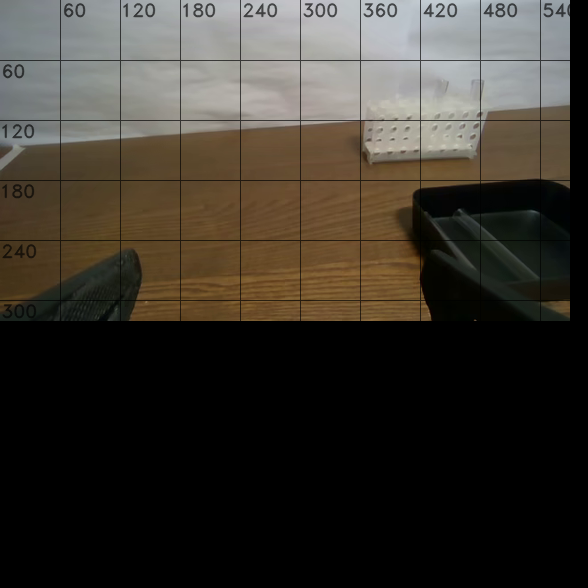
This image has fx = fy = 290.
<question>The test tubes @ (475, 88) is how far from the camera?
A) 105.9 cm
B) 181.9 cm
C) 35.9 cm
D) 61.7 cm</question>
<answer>D</answer>
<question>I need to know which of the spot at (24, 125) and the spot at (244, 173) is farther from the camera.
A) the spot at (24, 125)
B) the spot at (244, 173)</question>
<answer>A</answer>
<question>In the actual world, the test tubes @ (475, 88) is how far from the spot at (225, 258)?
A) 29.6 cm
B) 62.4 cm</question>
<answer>B</answer>
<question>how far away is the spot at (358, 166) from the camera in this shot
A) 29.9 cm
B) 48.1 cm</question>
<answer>B</answer>
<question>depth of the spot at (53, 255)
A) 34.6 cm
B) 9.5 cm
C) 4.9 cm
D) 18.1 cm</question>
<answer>A</answer>
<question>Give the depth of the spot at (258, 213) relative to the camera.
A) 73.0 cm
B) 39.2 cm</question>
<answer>B</answer>
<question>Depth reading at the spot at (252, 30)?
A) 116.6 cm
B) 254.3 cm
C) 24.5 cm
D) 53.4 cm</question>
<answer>D</answer>
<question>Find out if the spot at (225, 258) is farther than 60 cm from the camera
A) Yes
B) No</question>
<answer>B</answer>
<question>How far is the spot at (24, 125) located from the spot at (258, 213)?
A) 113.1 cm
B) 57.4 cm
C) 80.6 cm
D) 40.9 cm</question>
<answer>B</answer>
